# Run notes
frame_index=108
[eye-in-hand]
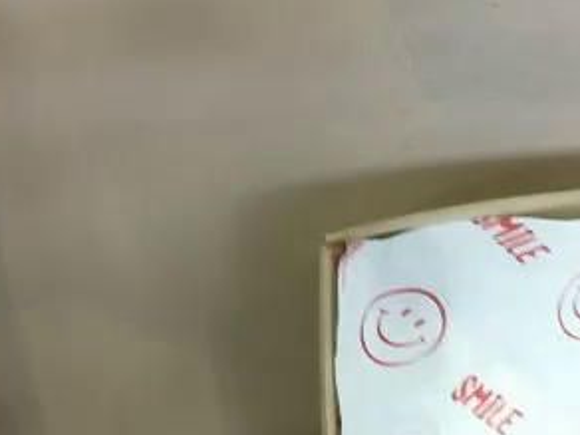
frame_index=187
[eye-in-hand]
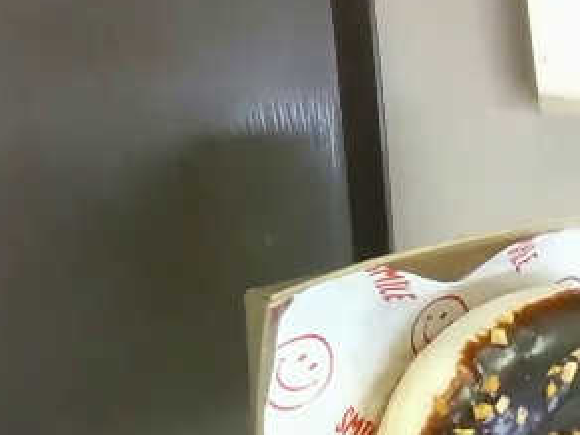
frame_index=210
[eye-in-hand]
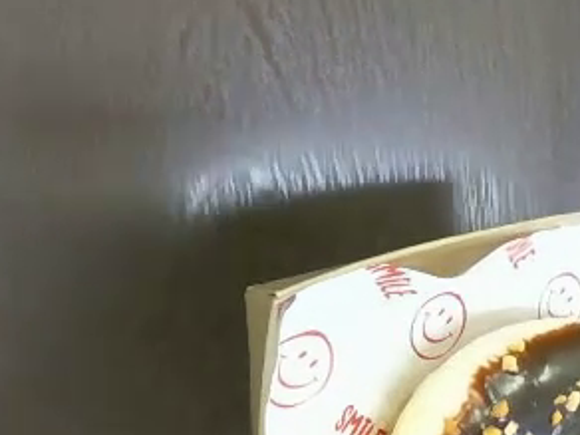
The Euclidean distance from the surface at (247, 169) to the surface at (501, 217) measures 9.4 cm.
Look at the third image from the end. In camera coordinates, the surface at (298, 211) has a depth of 14.4 cm.
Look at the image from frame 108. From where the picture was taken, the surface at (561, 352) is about 15.3 cm away.
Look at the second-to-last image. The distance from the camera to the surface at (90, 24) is 37.0 cm.
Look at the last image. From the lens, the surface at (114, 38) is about 22.9 cm away.
